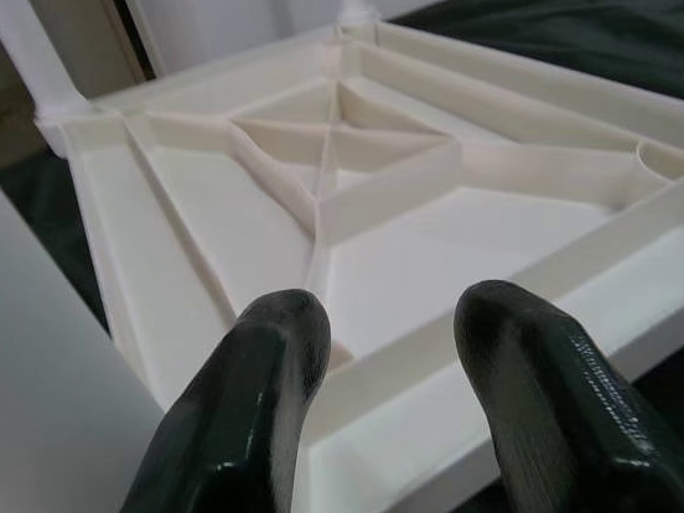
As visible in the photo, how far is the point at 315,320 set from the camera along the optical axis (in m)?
0.10

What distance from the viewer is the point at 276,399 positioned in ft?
0.21

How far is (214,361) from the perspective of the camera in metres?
0.07

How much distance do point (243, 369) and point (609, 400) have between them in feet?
0.15

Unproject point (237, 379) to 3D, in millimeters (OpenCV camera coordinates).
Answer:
(-14, 16, 66)

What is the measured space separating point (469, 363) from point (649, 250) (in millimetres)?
128

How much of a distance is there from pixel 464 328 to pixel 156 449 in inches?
2.37

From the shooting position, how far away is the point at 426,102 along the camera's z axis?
380mm

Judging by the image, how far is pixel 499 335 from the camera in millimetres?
83

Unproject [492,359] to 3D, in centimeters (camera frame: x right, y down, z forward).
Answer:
(2.6, 1.8, 8.5)

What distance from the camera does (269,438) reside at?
0.198ft

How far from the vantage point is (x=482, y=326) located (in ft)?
0.30

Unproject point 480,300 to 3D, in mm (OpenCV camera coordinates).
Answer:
(26, 8, 94)

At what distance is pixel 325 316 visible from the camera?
10.2 centimetres

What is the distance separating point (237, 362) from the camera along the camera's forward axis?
0.07 m

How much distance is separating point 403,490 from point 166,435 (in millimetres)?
80
